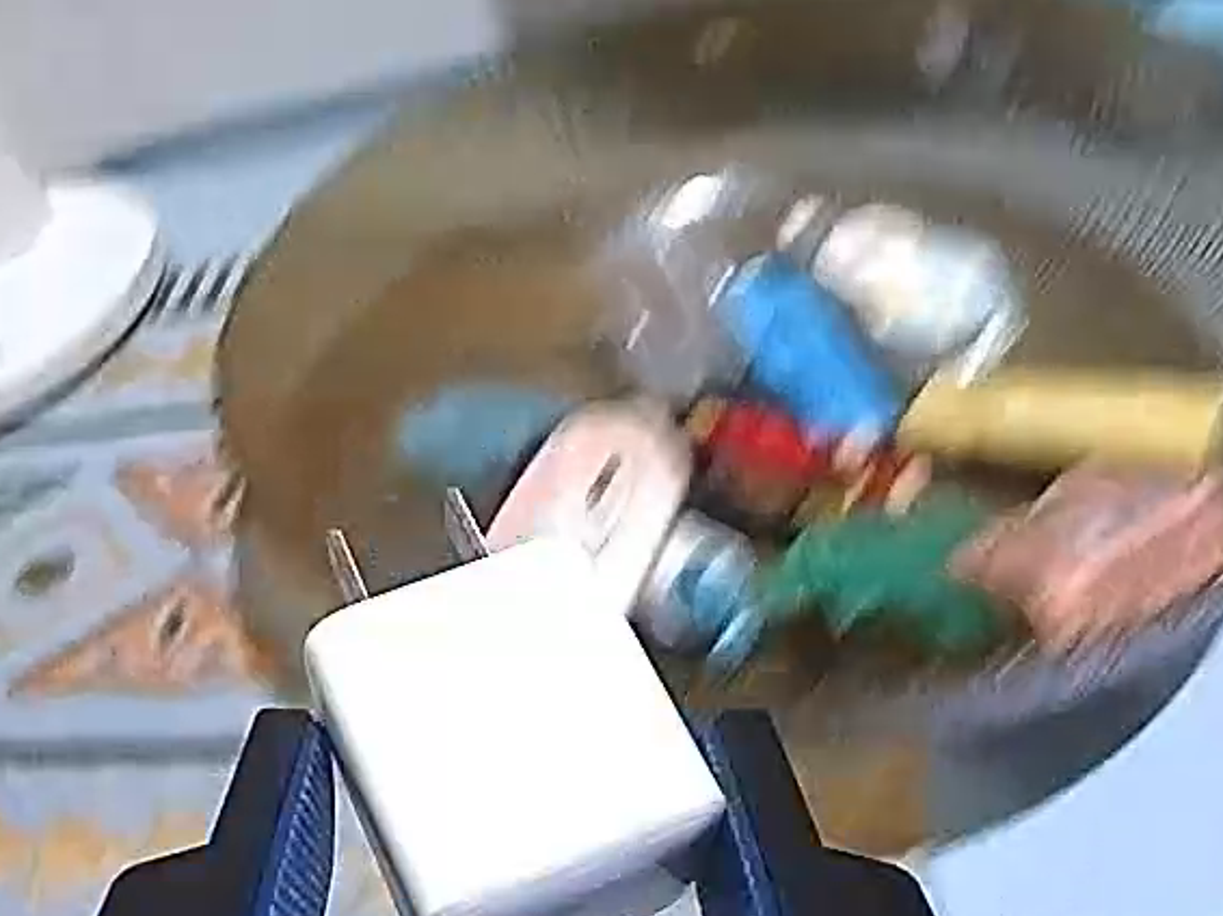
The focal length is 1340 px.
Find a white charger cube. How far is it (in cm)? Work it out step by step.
Pixel: (536, 791)
Opposite edges: (362, 815), (667, 693)
Size in pixels = sqrt((667 - 362)^2 + (815 - 693)^2) = 328 px
Actual size: about 2.8 cm
Distance from the camera = focal length * actual size / size in pixels = 1340 * 2.8 / 328 = 11.4 cm
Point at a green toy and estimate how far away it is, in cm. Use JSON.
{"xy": [871, 569], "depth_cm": 25.9}
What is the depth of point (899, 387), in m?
0.328
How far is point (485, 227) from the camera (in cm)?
37.7
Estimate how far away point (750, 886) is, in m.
0.096
